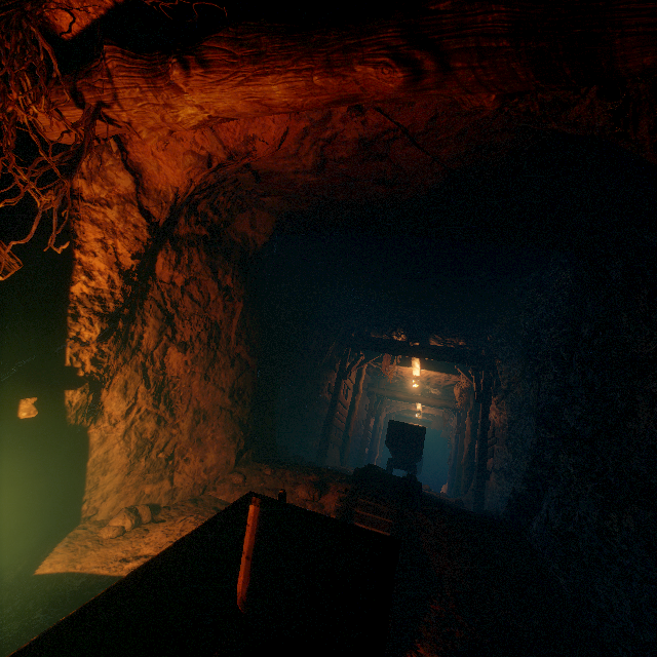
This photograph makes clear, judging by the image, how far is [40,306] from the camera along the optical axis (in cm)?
278

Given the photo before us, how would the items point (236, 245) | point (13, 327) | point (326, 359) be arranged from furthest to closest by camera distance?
point (326, 359) > point (236, 245) > point (13, 327)

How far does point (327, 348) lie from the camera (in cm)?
966

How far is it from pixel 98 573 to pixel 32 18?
4.31 m

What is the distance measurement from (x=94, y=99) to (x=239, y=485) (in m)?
4.83

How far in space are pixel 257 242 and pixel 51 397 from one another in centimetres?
325

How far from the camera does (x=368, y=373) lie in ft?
52.5

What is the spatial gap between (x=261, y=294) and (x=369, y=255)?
8.23 ft

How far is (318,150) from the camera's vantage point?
338cm

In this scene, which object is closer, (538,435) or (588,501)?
(588,501)

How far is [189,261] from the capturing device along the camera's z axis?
4.39m

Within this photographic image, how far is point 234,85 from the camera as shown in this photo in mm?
1556

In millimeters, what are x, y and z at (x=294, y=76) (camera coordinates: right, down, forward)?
(-150, -1101, 1436)

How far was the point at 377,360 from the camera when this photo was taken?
12.7 meters

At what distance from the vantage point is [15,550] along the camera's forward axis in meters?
3.17

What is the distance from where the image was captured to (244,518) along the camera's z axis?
6.94 feet

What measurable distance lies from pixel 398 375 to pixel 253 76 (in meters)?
13.8

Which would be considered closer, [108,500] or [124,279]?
[124,279]

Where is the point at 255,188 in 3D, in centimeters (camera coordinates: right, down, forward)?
(-104, -198, 463)

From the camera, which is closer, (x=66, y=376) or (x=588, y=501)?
(x=66, y=376)

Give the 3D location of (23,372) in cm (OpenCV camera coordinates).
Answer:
(-260, 37, 279)

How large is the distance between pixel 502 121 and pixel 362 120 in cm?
110

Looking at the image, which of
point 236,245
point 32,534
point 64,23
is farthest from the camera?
point 236,245
